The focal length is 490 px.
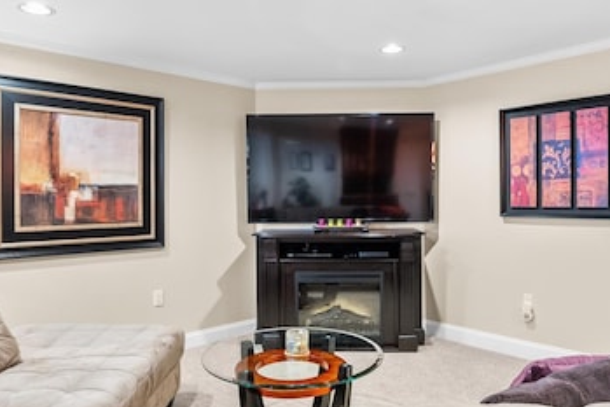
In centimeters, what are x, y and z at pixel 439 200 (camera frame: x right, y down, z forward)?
(118, -3, 423)

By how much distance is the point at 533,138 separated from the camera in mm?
3618

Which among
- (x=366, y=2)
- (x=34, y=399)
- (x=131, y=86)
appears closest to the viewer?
(x=34, y=399)

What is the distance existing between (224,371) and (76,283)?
1.81m

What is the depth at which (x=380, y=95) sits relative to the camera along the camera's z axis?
4.32m

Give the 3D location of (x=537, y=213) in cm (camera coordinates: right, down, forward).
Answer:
(175, 8, 362)

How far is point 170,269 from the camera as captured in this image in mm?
3990

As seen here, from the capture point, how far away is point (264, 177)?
4.21m

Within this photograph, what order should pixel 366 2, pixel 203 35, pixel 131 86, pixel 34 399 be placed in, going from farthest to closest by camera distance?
1. pixel 131 86
2. pixel 203 35
3. pixel 366 2
4. pixel 34 399

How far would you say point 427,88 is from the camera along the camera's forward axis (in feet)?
14.1

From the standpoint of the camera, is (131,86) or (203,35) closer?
(203,35)

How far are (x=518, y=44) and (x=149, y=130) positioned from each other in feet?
9.07

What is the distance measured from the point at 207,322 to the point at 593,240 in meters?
3.04

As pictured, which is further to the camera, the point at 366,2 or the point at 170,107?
the point at 170,107

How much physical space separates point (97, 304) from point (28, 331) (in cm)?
90

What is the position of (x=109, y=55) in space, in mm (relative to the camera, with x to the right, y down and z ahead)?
(-1402, -1073, 3636)

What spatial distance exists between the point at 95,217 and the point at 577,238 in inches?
136

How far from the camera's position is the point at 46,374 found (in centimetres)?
215

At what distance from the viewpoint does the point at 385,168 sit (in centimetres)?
414

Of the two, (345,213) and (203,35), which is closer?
(203,35)

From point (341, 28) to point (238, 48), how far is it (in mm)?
797

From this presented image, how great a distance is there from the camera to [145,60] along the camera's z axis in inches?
149

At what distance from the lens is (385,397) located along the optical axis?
9.83 ft
